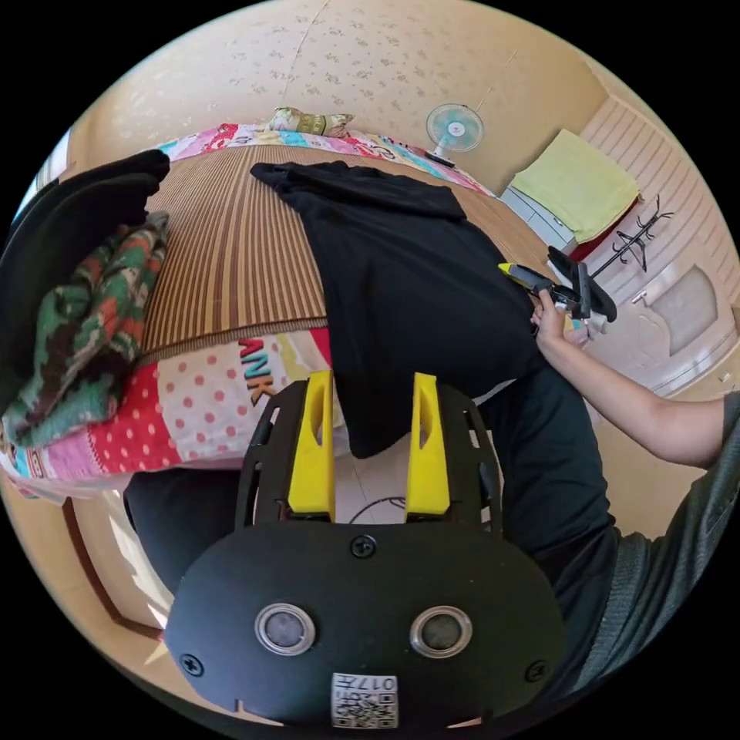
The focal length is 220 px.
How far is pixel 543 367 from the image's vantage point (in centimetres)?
39.8

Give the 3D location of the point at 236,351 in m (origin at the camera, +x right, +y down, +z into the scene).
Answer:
(-0.144, -0.028, 0.204)

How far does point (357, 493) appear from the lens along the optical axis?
851 mm

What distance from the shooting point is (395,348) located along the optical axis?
0.27 meters

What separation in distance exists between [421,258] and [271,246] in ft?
0.84

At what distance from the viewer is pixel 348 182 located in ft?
1.45

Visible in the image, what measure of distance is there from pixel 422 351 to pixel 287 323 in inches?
6.71

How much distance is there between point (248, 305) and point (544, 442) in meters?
0.56

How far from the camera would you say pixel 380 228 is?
1.189ft

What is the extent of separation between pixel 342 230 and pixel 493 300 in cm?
31.0

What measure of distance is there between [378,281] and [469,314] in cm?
15.8

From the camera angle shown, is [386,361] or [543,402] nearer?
[386,361]

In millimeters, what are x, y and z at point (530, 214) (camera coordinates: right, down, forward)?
(1725, -1765, 1575)

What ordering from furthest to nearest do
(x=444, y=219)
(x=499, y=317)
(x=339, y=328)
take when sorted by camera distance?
(x=444, y=219), (x=499, y=317), (x=339, y=328)

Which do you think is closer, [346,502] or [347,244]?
[347,244]

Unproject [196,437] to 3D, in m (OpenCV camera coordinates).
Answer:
(-0.166, 0.057, 0.161)

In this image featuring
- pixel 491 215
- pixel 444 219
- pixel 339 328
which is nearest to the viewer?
pixel 339 328

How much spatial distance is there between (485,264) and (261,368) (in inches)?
19.89

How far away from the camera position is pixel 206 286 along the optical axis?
217 millimetres

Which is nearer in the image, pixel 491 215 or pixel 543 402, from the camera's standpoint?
pixel 543 402

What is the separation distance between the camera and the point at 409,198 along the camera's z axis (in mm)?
486

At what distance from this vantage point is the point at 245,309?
0.725 ft

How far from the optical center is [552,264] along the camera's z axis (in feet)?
2.32
